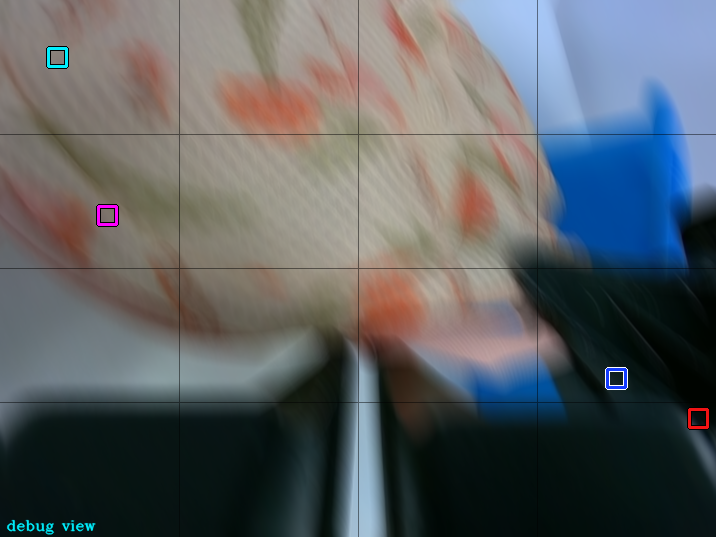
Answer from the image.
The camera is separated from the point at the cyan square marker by 2.9 inches.
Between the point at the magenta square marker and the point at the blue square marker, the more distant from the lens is the point at the blue square marker.
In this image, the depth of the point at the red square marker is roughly 4.8 inches.
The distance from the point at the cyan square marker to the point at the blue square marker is 6.3 inches.
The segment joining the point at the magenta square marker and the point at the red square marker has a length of 6.2 inches.
